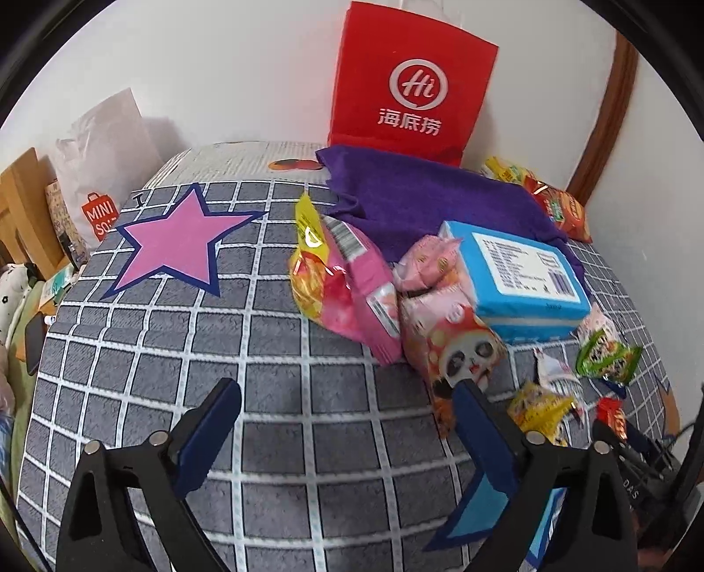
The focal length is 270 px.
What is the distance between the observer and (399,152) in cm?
37.6

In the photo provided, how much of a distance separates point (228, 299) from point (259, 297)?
0.026m

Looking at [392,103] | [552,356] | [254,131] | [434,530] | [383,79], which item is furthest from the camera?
[254,131]

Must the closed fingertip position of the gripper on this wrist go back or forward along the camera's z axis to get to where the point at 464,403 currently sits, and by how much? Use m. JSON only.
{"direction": "back", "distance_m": 0.037}

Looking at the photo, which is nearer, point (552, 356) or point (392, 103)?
point (552, 356)

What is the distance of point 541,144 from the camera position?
45.0cm

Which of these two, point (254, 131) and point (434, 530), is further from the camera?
point (254, 131)

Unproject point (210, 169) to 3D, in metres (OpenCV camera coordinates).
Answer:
(-0.206, -0.207, 0.333)

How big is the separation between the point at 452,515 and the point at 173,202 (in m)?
0.406

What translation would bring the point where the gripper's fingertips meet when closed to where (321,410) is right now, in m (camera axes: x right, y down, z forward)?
(-0.016, 0.030, 0.029)

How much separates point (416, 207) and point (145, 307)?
317mm

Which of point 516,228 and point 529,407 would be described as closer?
point 529,407

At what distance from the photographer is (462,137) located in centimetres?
35.0

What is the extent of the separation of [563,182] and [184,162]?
0.923 metres

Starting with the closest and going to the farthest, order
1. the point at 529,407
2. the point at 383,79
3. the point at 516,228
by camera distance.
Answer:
the point at 529,407, the point at 383,79, the point at 516,228

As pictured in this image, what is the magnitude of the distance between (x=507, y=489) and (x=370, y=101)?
0.431 meters

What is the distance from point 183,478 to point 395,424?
5.19 inches

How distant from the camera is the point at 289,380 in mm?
168

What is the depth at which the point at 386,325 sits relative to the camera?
0.152 meters

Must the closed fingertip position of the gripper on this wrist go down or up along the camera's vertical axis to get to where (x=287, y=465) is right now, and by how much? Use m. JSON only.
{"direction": "down", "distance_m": 0.055}

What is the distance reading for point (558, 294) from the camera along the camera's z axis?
0.181 meters

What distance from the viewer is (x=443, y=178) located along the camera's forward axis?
37.2cm

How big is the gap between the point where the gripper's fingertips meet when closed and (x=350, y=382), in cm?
4.6

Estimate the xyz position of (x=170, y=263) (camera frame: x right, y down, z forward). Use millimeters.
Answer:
(-166, -40, 213)

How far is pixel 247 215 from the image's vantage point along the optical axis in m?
0.269

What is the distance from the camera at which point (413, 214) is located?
1.011 feet

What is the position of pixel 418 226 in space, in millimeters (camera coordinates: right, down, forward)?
(81, -92, 295)
